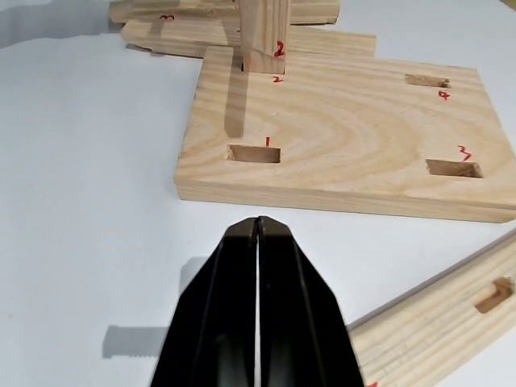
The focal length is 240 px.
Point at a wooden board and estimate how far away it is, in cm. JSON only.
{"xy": [355, 132], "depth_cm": 17.6}
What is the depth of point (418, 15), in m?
0.285
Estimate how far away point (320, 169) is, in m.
0.162
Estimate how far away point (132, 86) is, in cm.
22.4
